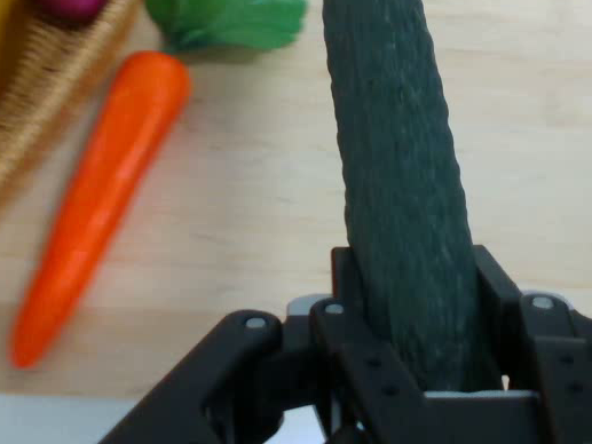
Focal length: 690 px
The z-distance from the camera to the board at (574,102) is 42 cm.
Between pixel (120,230) and the cucumber at (396,160), the nearer to the camera turns out to be the cucumber at (396,160).
Of pixel (401,374) and the orange carrot at (99,207), the more remote from the camera is the orange carrot at (99,207).
